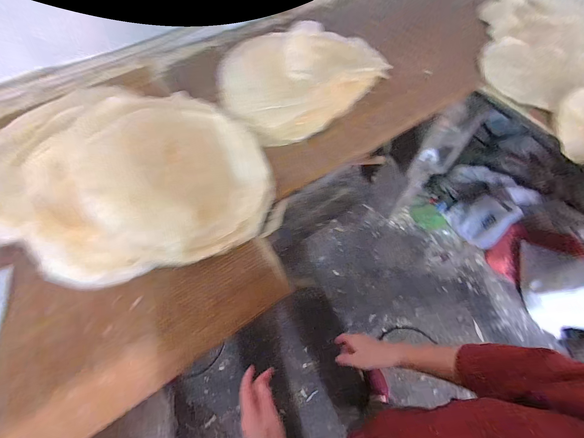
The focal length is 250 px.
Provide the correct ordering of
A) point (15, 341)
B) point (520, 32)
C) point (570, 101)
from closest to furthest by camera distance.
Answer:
point (15, 341) < point (570, 101) < point (520, 32)

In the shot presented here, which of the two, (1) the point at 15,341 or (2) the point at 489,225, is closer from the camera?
(1) the point at 15,341

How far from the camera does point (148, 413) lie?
3.281ft

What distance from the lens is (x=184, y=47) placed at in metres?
0.940

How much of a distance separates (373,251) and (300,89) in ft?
3.239

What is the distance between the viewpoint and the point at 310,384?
3.688 ft

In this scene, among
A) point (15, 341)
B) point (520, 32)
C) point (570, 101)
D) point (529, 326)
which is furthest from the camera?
point (529, 326)

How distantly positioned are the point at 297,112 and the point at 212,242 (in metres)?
0.419

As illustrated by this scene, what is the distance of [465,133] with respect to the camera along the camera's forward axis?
997 millimetres

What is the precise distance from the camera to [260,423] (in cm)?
37.5

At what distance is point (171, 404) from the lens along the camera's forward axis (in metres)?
1.045

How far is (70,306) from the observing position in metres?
0.492

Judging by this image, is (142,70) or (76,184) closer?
(76,184)

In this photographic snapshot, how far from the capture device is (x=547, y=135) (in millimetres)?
725

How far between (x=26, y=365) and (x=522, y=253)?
1.862 metres

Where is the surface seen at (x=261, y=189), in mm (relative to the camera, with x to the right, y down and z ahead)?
(-70, -69, 582)

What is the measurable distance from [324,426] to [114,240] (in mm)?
1092

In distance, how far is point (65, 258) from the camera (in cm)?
51.0

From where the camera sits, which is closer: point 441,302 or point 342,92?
point 342,92

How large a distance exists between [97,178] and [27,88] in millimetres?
477

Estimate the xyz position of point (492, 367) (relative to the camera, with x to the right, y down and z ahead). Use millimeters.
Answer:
(271, 201, 339)

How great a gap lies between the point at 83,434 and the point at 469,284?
61.29 inches

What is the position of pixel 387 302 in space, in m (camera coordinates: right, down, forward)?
(0.495, 0.431, 1.297)
